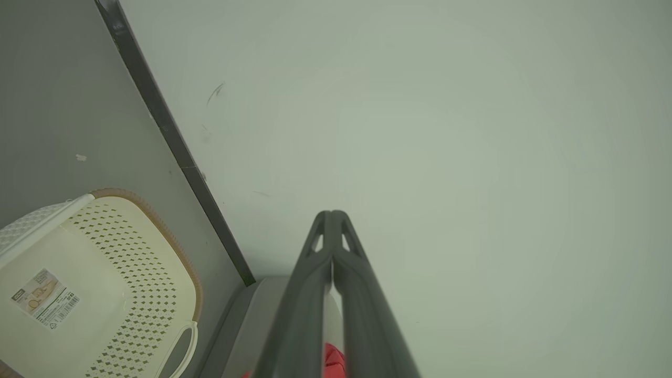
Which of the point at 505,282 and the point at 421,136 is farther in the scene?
the point at 505,282

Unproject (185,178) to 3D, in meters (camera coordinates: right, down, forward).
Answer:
(-0.339, -0.008, 0.575)

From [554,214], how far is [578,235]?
0.235 ft

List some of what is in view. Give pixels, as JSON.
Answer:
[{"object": "basket", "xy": [131, 251]}]

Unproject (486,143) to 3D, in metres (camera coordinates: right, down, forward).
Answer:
(0.265, -0.068, 0.446)

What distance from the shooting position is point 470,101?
1.372 ft

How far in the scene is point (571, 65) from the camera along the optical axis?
37.0cm

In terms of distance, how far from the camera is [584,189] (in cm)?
45.8

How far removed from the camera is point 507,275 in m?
0.57

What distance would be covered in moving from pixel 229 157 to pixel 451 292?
2.022ft

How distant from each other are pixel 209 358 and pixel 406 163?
0.61 metres

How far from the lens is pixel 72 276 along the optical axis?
38.9 cm

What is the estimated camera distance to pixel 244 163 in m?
0.55

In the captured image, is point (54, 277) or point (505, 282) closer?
point (54, 277)

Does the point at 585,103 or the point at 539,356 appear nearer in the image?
the point at 585,103

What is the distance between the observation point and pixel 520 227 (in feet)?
1.70

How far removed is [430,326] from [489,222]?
1.203ft

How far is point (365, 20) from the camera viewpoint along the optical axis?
390 mm
